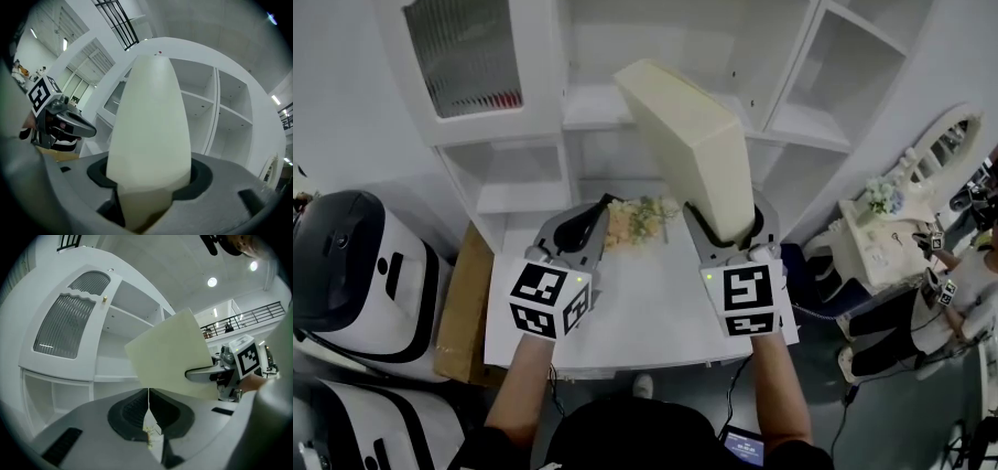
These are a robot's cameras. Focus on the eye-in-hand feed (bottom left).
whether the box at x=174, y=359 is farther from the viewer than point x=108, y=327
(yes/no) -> No.
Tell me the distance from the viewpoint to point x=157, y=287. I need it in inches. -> 115.6 inches.
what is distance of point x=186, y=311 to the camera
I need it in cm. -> 14.4 centimetres.
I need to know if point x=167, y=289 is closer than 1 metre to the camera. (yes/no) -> No.
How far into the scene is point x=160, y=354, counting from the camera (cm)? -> 18.7 centimetres.
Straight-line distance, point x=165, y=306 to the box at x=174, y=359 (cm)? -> 151.0 centimetres.
